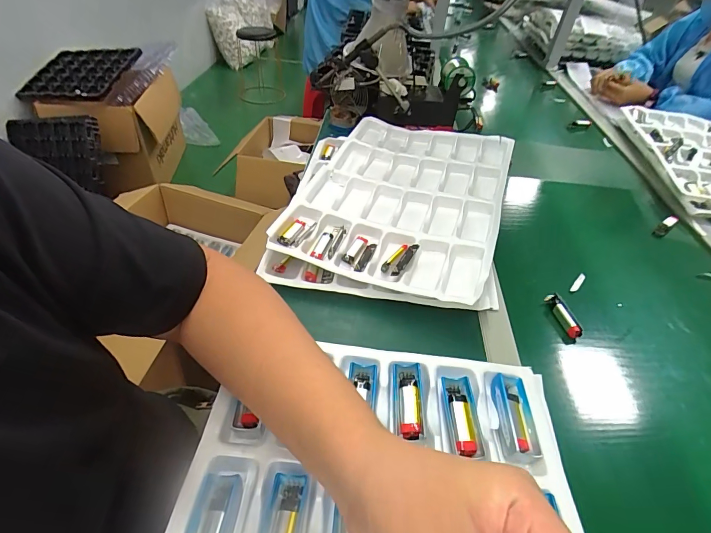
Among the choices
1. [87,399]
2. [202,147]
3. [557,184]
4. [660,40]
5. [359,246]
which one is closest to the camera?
[87,399]

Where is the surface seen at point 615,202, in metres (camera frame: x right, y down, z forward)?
(0.624, -0.153, 0.915)

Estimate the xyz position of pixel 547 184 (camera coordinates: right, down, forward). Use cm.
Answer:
(46.1, -19.7, 91.3)

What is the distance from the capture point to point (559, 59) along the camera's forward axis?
161.7cm

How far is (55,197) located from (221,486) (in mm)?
244

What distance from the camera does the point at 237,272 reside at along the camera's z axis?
33.1 centimetres

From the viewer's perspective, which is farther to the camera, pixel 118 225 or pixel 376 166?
pixel 376 166

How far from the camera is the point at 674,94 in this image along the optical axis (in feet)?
3.80

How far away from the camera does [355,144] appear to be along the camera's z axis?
2.523 feet

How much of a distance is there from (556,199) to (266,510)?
94.1 cm

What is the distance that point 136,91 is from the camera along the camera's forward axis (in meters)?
2.01

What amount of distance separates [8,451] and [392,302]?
1.273ft

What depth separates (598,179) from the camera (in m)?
0.88

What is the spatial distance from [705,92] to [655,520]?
127.7 cm

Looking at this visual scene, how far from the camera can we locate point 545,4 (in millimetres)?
1857

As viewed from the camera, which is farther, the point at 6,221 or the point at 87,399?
the point at 87,399

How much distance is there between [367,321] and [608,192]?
0.72 meters

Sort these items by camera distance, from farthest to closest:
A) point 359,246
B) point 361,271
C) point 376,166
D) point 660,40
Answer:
point 660,40
point 376,166
point 359,246
point 361,271

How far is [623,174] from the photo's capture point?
89.7 cm

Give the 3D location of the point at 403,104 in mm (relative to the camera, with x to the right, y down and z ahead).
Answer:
(117, -392, 922)

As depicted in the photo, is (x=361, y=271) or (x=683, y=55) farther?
(x=683, y=55)

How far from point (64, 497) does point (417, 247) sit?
0.44m

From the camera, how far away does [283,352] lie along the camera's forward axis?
0.915 ft
